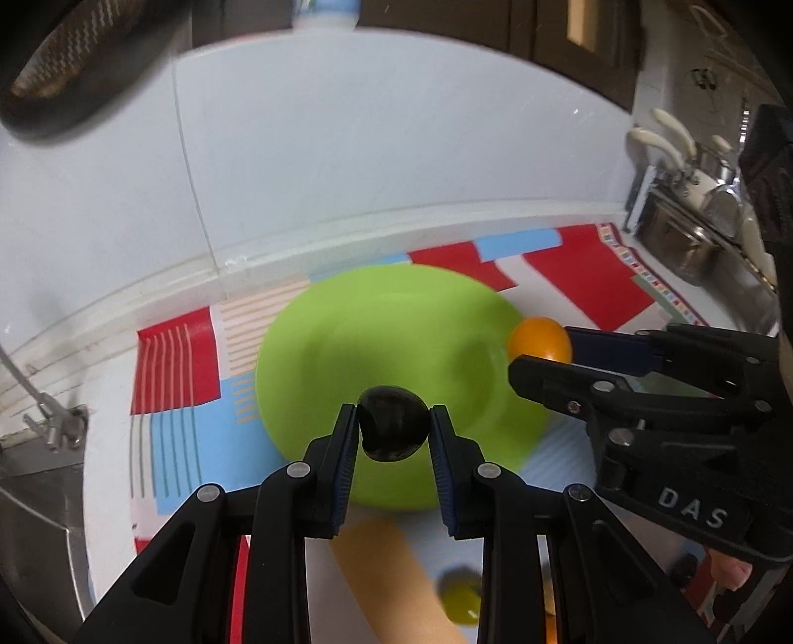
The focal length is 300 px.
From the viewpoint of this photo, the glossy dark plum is 10 centimetres away.
